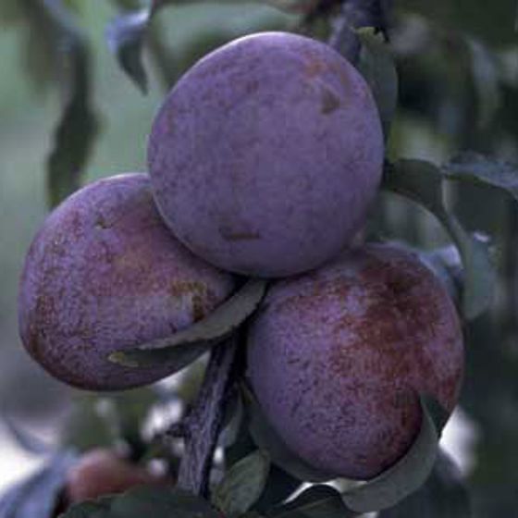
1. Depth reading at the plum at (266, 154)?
41 centimeters
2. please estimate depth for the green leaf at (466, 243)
42 centimeters
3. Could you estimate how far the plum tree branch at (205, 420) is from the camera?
42 centimeters
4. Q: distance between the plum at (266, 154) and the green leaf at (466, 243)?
5 centimeters
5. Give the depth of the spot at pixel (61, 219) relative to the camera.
44 centimeters
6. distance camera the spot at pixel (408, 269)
43 centimeters
